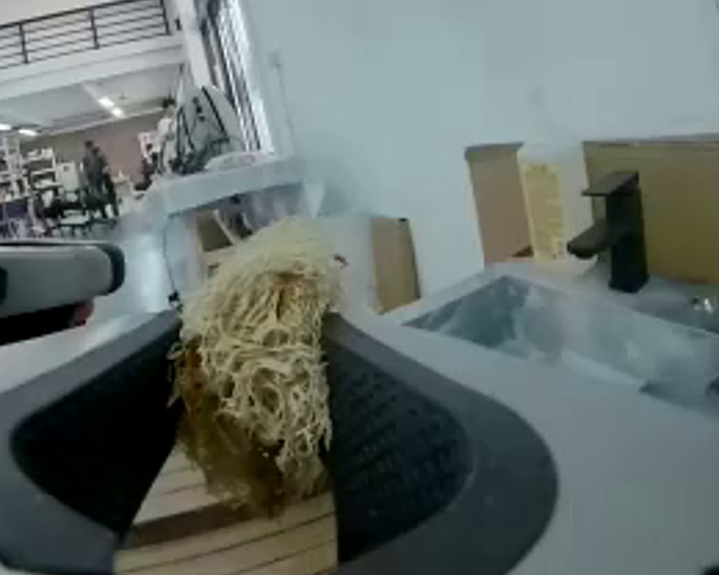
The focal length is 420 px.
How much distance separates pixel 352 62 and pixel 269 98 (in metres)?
1.066

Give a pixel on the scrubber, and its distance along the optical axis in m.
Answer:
(258, 357), 0.098 m

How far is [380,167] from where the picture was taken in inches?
57.35

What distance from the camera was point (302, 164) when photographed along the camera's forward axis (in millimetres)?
1558

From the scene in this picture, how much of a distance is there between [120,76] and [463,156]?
5.702 meters

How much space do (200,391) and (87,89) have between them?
6463 mm

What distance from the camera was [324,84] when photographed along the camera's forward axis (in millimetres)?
1609

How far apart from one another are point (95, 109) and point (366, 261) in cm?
538.0

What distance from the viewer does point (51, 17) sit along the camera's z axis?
4.087 m

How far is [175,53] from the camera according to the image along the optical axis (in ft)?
15.933

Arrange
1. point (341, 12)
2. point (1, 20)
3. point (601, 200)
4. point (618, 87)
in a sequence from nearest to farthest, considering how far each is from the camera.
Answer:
point (618, 87) → point (601, 200) → point (341, 12) → point (1, 20)

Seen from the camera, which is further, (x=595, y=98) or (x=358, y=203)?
(x=358, y=203)

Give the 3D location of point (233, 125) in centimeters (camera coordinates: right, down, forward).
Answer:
(-58.5, -74.2, 180.5)

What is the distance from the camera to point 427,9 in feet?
2.996

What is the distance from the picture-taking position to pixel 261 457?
10.6cm

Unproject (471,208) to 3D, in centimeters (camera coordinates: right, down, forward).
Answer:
(29.6, -19.3, 111.0)

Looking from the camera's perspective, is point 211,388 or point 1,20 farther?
point 1,20

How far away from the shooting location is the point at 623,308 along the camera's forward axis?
606 mm
